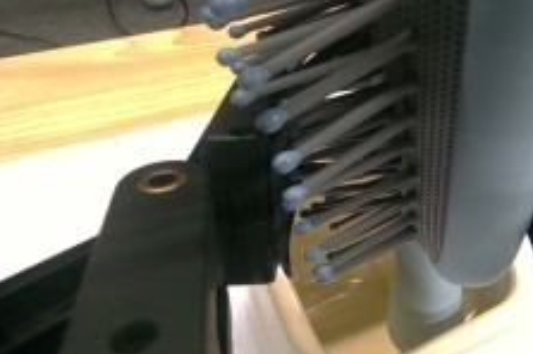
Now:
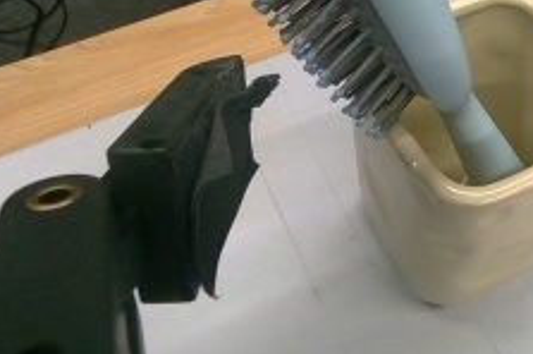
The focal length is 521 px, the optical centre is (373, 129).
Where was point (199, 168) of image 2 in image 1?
on the gripper
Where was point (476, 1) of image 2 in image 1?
hidden
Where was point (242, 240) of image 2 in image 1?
hidden
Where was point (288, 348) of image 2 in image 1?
out of view
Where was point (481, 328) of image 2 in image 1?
out of view
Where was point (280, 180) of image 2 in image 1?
hidden
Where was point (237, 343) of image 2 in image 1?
out of view
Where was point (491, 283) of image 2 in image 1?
out of view
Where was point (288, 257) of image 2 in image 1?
out of view
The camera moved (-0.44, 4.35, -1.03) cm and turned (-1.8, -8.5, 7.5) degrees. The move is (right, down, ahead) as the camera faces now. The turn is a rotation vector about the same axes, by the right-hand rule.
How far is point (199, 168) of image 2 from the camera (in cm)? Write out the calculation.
Same point in image 1: it moves with the camera, so can't triangulate
Depth: about 8.7 cm
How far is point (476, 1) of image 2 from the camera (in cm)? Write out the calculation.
Same point in image 1: hidden, so can't triangulate
Depth: about 19.9 cm
